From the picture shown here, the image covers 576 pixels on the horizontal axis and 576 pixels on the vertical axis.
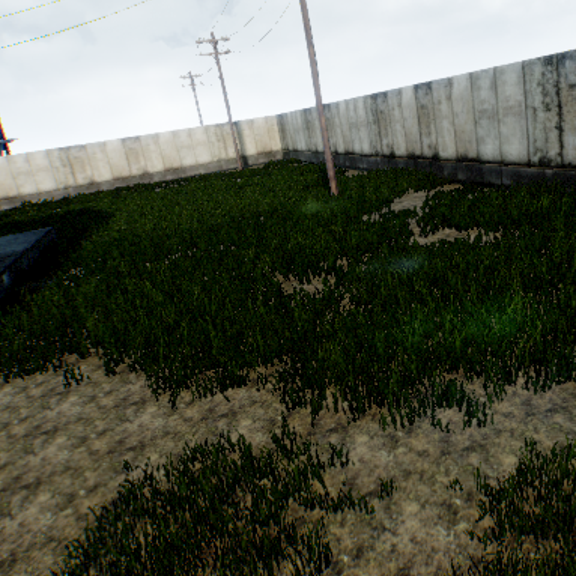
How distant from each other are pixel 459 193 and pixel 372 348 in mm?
9252

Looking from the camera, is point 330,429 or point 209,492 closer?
point 209,492

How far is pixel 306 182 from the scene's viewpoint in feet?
73.0

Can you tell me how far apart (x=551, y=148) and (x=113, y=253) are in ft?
40.9

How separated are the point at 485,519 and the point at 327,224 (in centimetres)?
938

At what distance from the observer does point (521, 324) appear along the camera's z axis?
597 cm

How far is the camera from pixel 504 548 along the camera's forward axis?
139 inches

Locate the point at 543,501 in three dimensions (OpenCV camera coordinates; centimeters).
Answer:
(201, 166, 375)

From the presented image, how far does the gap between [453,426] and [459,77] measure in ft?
44.8

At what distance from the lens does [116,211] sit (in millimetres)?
22883

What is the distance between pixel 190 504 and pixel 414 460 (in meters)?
1.98

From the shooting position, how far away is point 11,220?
90.2ft

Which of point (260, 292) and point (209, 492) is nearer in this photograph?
point (209, 492)

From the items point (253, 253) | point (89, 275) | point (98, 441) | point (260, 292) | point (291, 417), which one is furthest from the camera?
point (89, 275)

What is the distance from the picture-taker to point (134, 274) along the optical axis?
1234 cm

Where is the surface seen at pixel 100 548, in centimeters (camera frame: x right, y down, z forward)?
(-148, 207, 444)

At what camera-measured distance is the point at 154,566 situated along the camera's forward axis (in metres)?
4.10

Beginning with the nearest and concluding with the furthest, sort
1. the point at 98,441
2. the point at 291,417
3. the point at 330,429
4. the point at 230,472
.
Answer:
1. the point at 230,472
2. the point at 330,429
3. the point at 291,417
4. the point at 98,441

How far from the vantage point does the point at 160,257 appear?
1395cm

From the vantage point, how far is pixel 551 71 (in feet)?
36.6

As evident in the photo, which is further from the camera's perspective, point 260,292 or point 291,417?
point 260,292

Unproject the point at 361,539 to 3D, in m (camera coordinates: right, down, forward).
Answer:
(0.60, 1.92, 3.93)

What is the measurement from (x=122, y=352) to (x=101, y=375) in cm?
52
